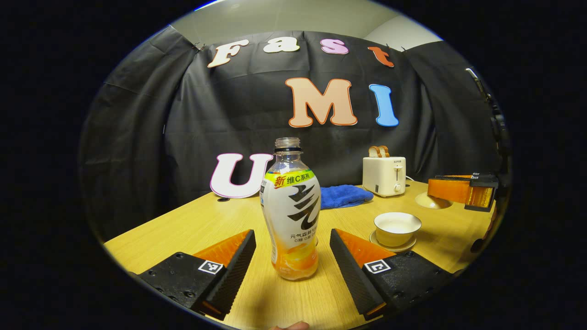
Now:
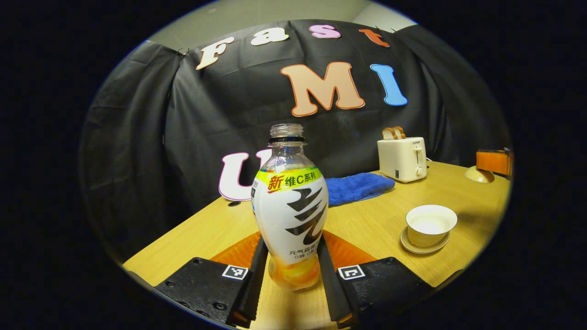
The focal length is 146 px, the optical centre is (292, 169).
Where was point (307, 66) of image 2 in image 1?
[310, 80]
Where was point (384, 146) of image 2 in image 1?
[369, 163]
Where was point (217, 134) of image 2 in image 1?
[216, 132]
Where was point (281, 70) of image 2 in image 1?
[286, 81]
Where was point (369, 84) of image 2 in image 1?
[365, 103]
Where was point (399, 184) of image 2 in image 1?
[378, 197]
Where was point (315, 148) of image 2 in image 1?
[306, 158]
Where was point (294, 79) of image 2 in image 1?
[296, 91]
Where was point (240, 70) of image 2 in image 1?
[248, 75]
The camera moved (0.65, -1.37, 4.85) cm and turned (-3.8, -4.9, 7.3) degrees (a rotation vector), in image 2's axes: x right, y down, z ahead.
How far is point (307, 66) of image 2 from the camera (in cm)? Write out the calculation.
In image 1: (310, 80)
Lens distortion: too large to triangulate
Estimated depth ≈ 55.5 cm
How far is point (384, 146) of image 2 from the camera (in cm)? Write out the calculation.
In image 1: (369, 163)
Lens distortion: too large to triangulate
Estimated depth ≈ 49.4 cm
